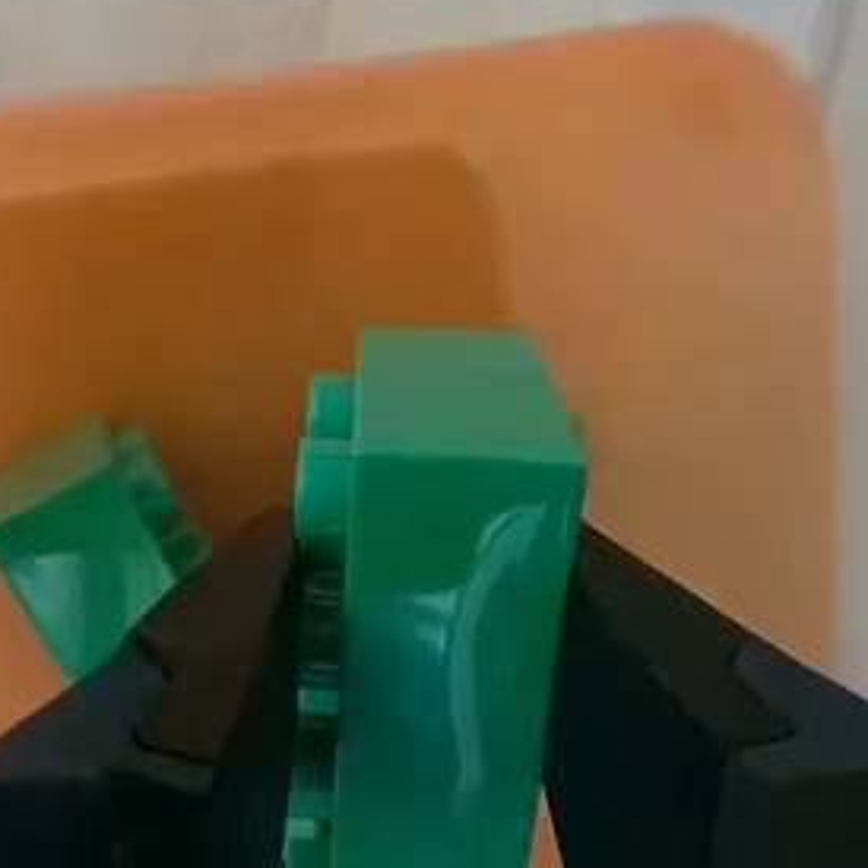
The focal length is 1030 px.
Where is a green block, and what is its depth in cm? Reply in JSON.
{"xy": [93, 536], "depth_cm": 12.6}
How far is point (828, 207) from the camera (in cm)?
18.6
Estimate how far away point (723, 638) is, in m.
0.076
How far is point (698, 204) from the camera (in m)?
0.178
